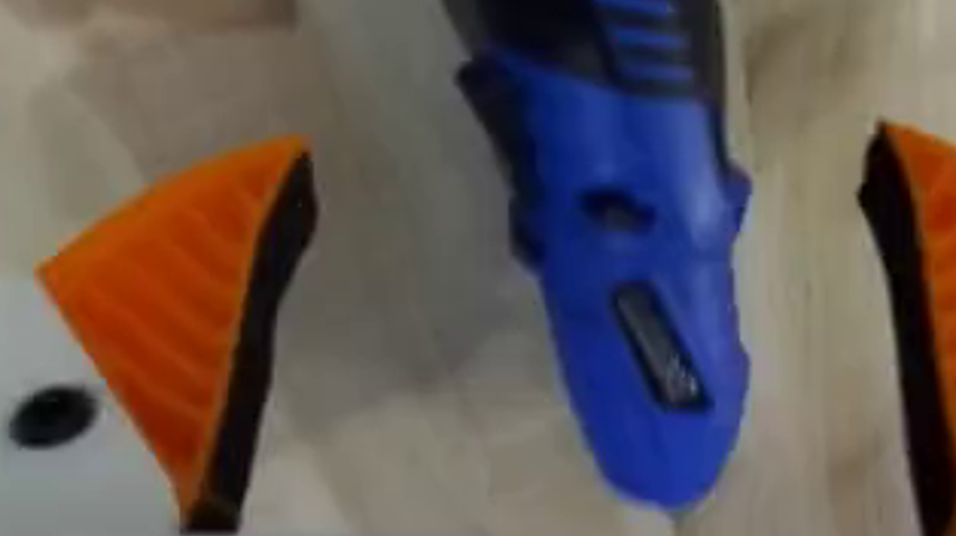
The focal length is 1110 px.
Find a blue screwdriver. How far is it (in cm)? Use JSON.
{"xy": [592, 120], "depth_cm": 22.1}
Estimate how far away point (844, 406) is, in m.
0.365
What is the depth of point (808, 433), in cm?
36.8
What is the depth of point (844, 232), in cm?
31.7
